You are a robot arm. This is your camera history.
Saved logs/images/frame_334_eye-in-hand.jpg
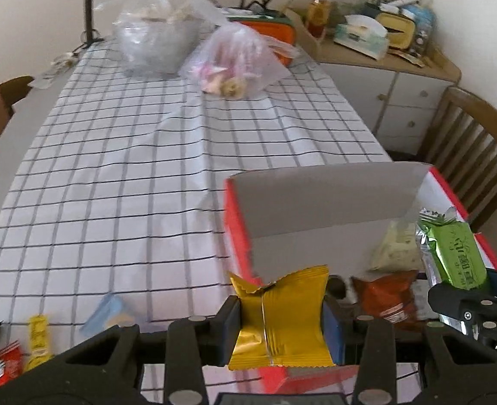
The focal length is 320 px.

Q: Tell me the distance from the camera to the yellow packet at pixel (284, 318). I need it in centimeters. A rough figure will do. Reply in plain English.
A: Depth: 14 cm.
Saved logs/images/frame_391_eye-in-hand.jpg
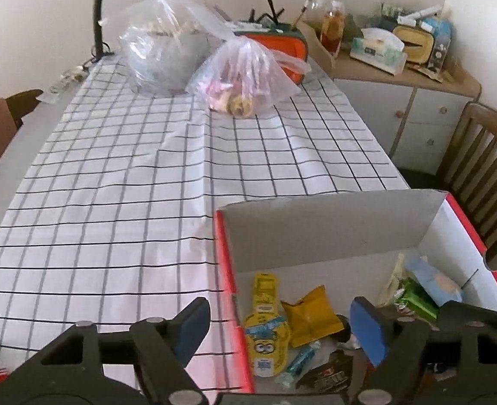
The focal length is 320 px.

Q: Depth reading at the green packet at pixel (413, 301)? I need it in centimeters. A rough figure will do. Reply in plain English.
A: 28 cm or so.
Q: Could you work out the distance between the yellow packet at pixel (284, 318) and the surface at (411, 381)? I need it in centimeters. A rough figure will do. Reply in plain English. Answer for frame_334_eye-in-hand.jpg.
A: I'd say 26 cm.
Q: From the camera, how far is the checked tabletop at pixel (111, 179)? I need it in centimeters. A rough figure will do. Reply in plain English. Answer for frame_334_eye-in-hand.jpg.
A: It's roughly 47 cm from the lens.
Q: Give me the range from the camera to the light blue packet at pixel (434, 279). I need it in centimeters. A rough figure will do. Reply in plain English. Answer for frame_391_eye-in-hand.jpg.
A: Around 30 cm.
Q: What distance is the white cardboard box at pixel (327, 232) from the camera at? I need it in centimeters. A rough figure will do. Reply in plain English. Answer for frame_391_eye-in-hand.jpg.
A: Approximately 35 cm.
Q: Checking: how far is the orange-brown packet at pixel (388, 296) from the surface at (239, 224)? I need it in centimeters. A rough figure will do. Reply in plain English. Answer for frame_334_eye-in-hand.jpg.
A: Roughly 18 cm in a straight line.
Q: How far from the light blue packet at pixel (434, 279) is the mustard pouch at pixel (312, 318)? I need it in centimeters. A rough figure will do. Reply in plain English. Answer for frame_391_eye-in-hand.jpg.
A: Just about 14 cm.
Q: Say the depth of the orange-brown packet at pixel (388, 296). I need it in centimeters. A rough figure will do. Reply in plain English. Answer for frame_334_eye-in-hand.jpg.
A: I'd estimate 31 cm.
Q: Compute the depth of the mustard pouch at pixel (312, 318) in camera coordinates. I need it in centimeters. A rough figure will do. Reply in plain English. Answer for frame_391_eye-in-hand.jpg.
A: The depth is 31 cm.
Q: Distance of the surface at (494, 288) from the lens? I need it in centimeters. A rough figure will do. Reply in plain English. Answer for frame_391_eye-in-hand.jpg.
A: It's roughly 26 cm from the lens.
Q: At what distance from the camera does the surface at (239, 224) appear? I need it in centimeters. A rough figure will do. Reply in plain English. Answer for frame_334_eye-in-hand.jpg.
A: I'd estimate 29 cm.
